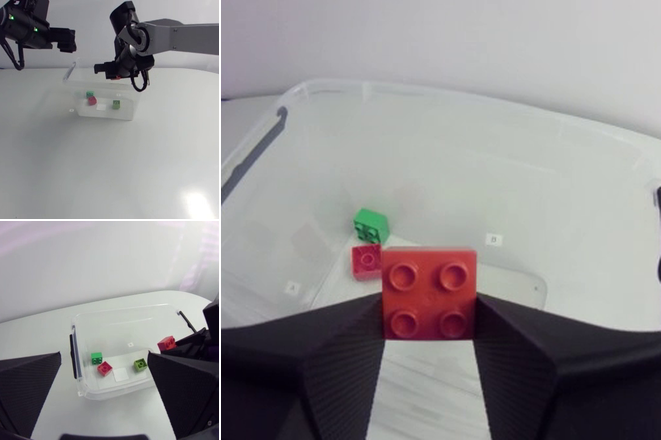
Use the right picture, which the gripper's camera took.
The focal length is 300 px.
Width across the green brick at pixel [369, 219], please.
around 38 millimetres

In the real world, how wide is the held red brick at pixel [428, 295]?
around 31 millimetres

Tell me how far into the scene the held red brick at pixel [428, 295] sits, measured from the camera.
around 96 millimetres

Not the pixel distance, the real one: how far is the green brick at pixel [369, 219] from the held red brick at pixel [428, 295]?
around 226 millimetres

